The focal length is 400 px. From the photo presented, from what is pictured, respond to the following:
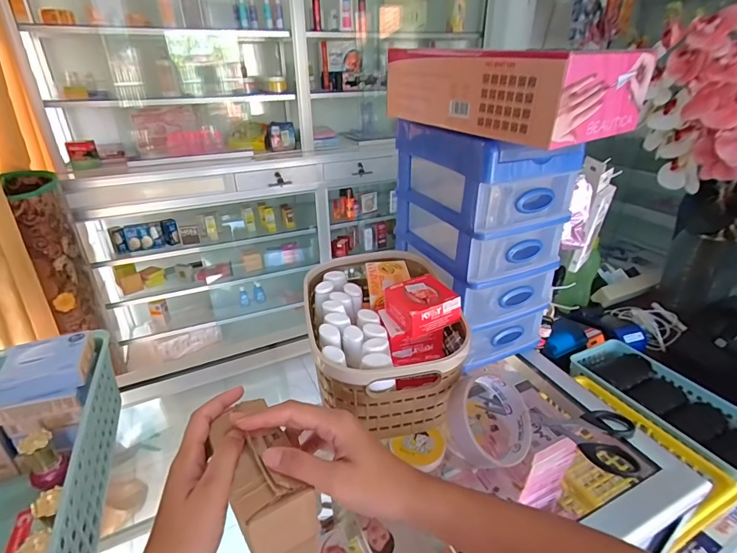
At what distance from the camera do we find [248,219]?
177.7 cm

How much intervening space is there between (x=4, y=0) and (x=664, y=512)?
6.163 feet

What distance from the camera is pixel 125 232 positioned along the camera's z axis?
156.2 cm

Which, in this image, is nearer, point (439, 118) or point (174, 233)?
point (439, 118)

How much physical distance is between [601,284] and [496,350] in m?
0.667

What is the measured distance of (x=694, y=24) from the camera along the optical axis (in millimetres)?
756

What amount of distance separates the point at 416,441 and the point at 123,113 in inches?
69.93

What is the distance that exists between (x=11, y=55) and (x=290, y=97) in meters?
0.969

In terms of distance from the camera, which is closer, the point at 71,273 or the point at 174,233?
the point at 71,273

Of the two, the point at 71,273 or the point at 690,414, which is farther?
the point at 71,273

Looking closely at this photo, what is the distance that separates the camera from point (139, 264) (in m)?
1.695

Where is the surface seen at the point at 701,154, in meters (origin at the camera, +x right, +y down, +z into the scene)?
(0.701, -0.256, 0.851)

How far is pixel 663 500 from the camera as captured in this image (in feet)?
1.215

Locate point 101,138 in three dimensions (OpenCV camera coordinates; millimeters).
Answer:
(-1088, -563, 1645)

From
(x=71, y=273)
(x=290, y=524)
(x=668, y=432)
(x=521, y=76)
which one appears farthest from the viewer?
(x=71, y=273)

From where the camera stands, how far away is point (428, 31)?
6.479ft

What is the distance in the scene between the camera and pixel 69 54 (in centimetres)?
149.4

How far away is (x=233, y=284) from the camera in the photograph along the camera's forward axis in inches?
71.77

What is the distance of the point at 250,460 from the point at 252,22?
1702 millimetres

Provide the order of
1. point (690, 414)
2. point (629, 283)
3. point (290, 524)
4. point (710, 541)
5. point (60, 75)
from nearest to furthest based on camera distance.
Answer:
1. point (290, 524)
2. point (710, 541)
3. point (690, 414)
4. point (629, 283)
5. point (60, 75)

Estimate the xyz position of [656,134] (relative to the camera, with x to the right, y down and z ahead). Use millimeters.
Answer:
(686, -338, 963)

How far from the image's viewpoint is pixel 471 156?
1.278ft

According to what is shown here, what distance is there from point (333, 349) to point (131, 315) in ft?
6.361
